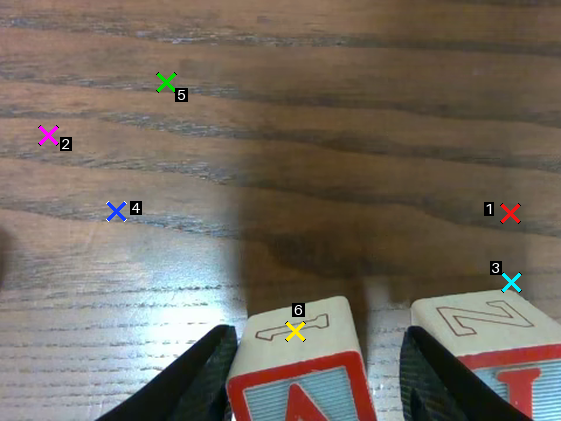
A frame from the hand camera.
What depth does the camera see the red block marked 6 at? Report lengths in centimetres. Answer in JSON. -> {"value_cm": 9.2}
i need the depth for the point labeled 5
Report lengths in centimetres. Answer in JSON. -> {"value_cm": 10.1}
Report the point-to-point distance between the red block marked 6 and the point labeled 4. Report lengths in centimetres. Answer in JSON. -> {"value_cm": 5.8}
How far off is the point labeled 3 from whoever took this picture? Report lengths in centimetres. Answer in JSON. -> {"value_cm": 10.3}
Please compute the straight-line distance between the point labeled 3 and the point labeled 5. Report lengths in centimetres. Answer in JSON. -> {"value_cm": 11.0}
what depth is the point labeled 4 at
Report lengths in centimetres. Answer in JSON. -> {"value_cm": 10.7}
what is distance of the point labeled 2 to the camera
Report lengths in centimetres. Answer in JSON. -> {"value_cm": 10.6}
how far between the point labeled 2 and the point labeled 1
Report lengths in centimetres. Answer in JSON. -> {"value_cm": 12.7}
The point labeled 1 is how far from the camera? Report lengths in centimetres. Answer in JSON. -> {"value_cm": 10.0}
